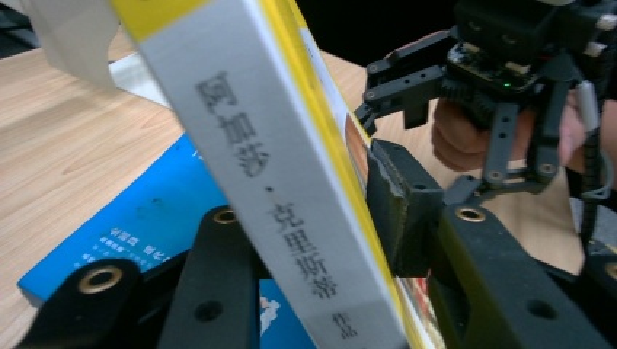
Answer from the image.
1. Camera distance of pixel (547,76)? Roughly is fine. Don't use digits.
Seventeen centimetres.
2. Pixel (547,76) and pixel (430,83): distance? Roughly is fine. Don't use digits.
Six centimetres.
3. Along the viewing direction, how far away is pixel (496,18)? Roughly is fine. Don't use digits.
Sixteen centimetres.
4. Does the camera see pixel (430,83) from a shorter distance than pixel (85,25)? (Y/N)
Y.
5. Is pixel (344,63) set back farther from the camera than pixel (92,76)? (Y/N)
Y.
6. How far does pixel (441,182) lie from the point of view of this shot? Roughly is fine. Don't use digits.
Thirty-two centimetres.
